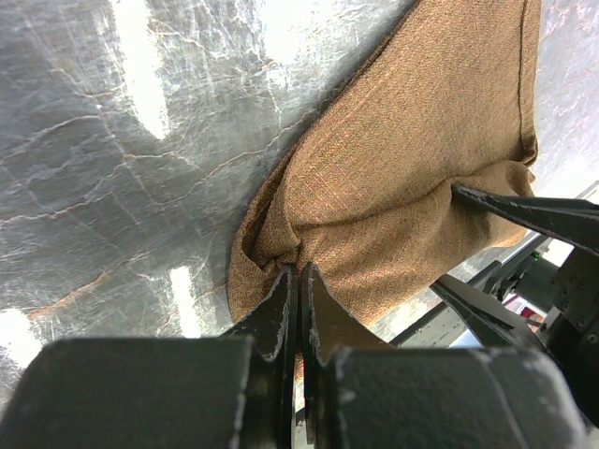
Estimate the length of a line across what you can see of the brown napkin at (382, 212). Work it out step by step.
True size ~ 12.1 cm
Opposite edges: (380, 317), (387, 40)
Size in the image = sqrt((387 - 380)**2 + (317 - 40)**2) = 277 px
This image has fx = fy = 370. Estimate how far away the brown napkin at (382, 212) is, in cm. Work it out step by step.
Distance from the camera = focal length * true size / size in the image = 370 * 12.1 / 277 = 16.2 cm
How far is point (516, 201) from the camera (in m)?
0.19
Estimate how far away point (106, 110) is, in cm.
8.5
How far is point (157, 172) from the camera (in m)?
0.10
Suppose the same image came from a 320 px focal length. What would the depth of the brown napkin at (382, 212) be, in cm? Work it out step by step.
Distance from the camera = focal length * true size / size in the image = 320 * 12.1 / 277 = 14.0 cm
